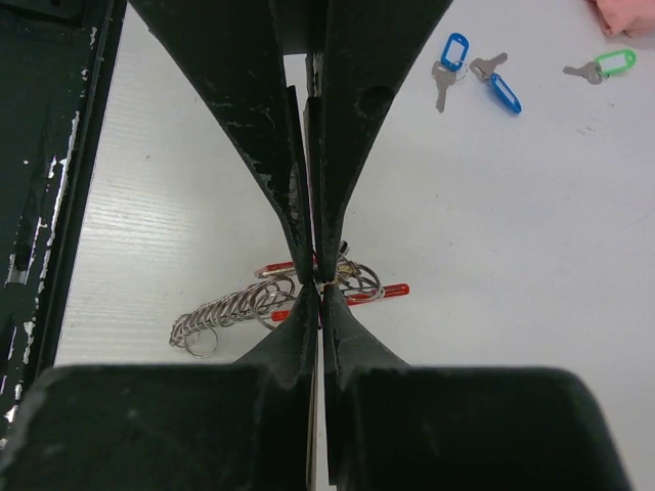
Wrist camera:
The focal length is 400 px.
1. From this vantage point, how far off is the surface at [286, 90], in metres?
0.077
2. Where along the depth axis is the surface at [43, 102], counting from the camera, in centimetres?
26.9
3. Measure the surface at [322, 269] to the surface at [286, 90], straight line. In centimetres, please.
6.9
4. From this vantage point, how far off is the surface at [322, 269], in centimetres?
13.5
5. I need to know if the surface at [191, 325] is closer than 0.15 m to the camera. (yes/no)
no
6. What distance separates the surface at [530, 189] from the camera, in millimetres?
381
